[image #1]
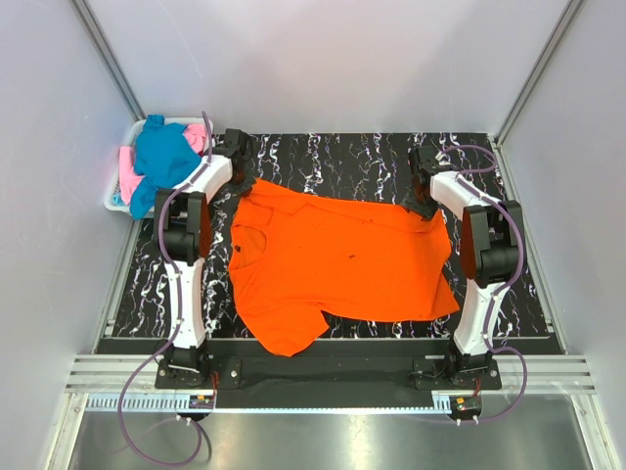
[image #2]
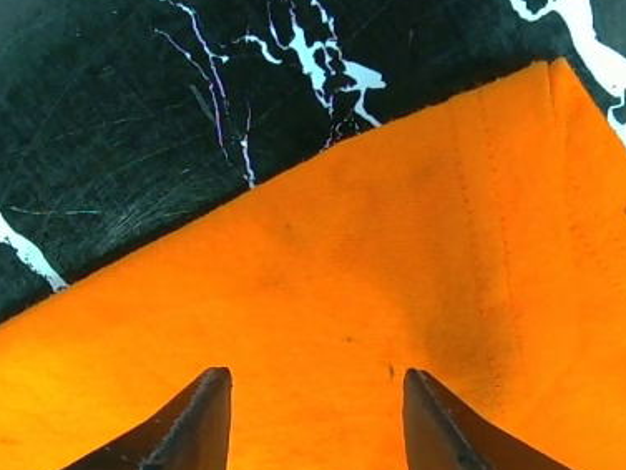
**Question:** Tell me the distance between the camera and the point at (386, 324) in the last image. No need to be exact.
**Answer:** approximately 0.16 meters

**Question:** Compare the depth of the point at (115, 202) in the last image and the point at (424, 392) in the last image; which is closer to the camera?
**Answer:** the point at (424, 392) in the last image

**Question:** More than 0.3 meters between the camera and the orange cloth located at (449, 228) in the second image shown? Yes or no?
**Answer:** no

